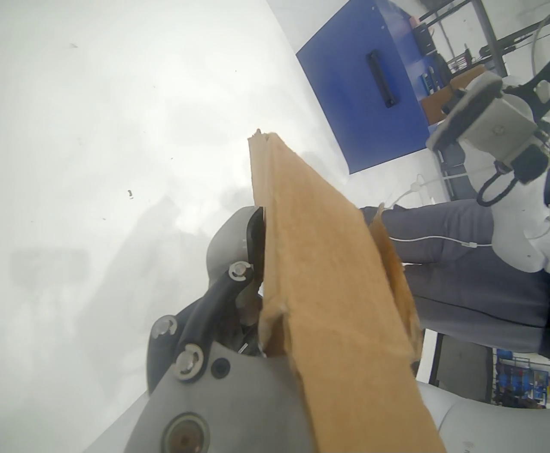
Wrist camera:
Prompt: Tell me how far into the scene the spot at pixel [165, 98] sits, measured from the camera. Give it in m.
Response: 0.304 m

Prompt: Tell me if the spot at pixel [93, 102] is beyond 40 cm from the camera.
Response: no

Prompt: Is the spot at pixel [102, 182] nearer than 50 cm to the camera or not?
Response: yes

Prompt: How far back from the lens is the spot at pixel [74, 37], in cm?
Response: 23.8 cm

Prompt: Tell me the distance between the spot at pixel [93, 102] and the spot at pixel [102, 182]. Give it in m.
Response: 0.108 m

